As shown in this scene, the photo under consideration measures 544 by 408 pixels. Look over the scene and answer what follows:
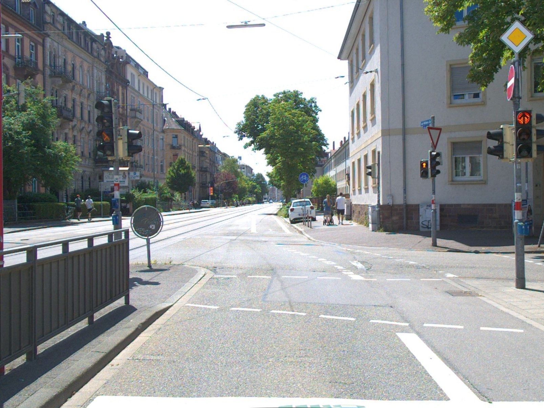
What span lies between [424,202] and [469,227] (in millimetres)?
2048

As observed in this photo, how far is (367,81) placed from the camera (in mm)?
26910

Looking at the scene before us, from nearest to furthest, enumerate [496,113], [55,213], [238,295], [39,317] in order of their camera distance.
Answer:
[39,317] < [238,295] < [496,113] < [55,213]

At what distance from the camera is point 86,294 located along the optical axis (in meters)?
6.08

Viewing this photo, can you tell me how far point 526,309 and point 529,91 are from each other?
15365mm

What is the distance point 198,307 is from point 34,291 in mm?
3452

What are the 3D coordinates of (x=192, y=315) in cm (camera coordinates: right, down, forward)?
(-106, 143, 745)

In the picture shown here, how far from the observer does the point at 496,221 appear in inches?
839

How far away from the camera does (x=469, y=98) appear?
25923mm

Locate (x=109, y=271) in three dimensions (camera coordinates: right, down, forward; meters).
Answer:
(-2.00, 0.79, 6.87)

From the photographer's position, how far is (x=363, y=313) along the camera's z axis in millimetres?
7740

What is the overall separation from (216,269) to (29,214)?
31200 mm

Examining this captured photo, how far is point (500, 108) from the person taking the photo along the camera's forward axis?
21.3m

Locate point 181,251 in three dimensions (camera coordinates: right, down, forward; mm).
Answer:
(-2695, 1338, 16405)

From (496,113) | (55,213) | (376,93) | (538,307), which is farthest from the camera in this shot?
(55,213)

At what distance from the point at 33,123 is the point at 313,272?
30636 millimetres

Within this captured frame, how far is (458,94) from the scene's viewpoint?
870 inches

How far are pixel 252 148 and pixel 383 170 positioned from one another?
43.7m

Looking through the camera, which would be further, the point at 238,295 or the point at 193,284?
the point at 193,284

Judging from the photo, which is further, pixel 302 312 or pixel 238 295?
pixel 238 295

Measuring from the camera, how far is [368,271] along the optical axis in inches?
476

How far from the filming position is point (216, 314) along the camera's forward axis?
7.53 meters

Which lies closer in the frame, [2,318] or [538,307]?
[2,318]
